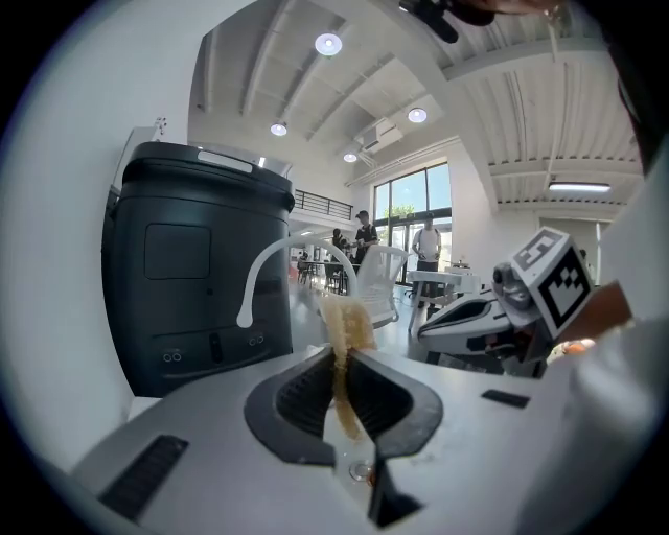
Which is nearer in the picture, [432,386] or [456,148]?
[432,386]

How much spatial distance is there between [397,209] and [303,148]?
4.511m

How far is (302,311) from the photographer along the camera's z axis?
8.836 ft

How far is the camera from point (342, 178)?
673.5 cm

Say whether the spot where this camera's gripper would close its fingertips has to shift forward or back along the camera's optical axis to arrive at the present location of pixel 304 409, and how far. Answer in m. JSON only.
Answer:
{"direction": "back", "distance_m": 0.043}

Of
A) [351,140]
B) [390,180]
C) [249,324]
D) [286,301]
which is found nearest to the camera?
[249,324]

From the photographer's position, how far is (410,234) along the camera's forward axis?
17.430 ft

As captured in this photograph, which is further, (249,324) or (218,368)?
(218,368)

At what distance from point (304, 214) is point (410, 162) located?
15.203 feet

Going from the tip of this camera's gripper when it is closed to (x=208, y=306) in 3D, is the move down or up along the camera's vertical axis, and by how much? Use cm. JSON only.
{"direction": "down", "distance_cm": 4.8}

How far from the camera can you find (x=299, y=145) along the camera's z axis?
17.257ft

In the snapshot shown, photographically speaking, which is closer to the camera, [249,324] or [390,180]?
[249,324]

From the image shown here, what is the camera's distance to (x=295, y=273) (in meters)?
5.611

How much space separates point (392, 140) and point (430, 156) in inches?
56.04

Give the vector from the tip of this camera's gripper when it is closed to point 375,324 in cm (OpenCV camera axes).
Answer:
(25.0, 32.8, 86.0)

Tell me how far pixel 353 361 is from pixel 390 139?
653.2 cm

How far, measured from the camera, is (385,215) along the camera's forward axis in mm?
6219

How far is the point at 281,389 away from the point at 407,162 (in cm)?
670.1

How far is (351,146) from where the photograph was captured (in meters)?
5.301

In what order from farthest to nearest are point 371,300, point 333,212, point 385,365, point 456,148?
point 333,212 → point 456,148 → point 371,300 → point 385,365

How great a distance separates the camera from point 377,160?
18.114 ft

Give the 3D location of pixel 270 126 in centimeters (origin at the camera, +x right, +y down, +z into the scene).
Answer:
(-243.9, -515.8, 438.7)

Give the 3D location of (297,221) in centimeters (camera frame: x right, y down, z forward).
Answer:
(-163.5, -190.7, 634.0)

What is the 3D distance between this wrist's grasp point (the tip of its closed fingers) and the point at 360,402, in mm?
46

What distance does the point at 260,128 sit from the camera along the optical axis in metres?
4.276

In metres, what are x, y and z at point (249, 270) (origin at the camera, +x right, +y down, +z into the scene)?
(-0.242, 0.011, 0.403)

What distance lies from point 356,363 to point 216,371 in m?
0.478
